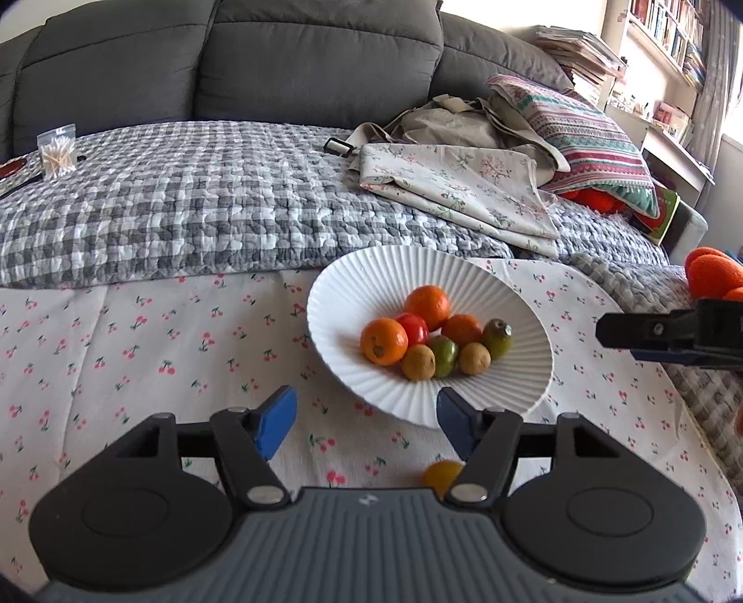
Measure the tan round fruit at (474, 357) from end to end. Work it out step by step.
True size: about 2.6 cm
Edge pixels: (474, 343), (474, 375)
Apparent size = 375 - 343 = 32 px
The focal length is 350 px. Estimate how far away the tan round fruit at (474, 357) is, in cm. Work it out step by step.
Distance = focal length * true size / apparent size = 350 * 2.6 / 32 = 28.4 cm
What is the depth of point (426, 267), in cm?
35.3
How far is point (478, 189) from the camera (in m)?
0.51
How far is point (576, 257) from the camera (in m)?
0.46
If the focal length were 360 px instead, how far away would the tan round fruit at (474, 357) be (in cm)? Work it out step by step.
Distance = focal length * true size / apparent size = 360 * 2.6 / 32 = 29.2 cm
